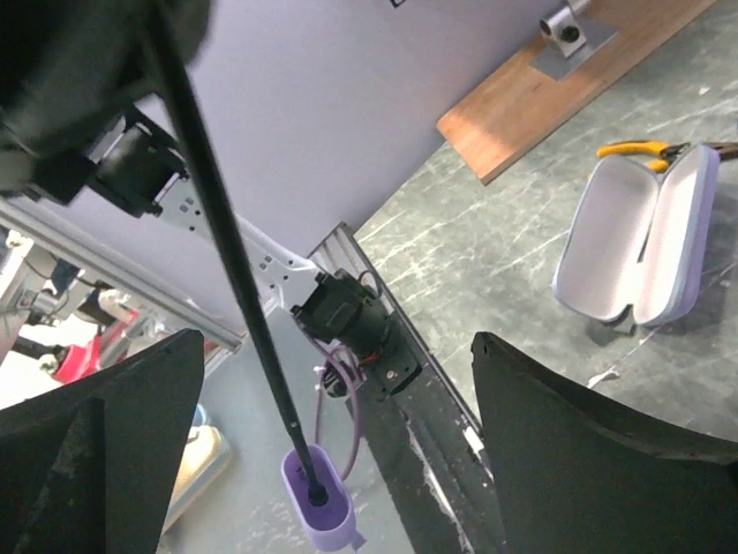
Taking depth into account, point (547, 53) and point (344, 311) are 52 centimeters apart.
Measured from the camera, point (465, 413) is 55 centimeters away.
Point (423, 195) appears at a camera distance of 82 centimeters.
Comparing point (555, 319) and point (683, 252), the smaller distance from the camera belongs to point (683, 252).
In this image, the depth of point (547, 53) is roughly 78 centimeters.
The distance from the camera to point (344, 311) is 61 centimeters.
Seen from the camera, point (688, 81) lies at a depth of 59 centimeters.
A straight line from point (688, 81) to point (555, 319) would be 33 centimeters long.
